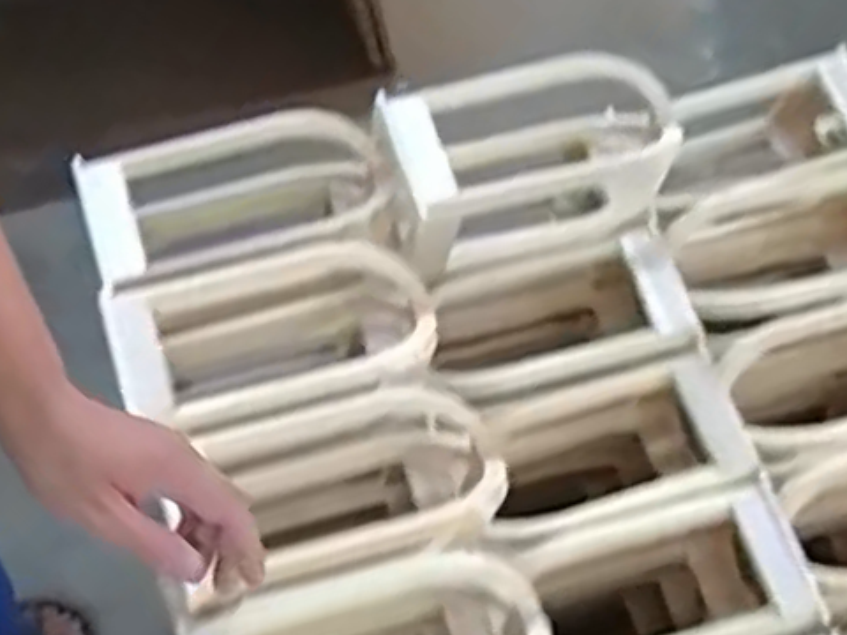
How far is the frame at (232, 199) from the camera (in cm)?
89.7
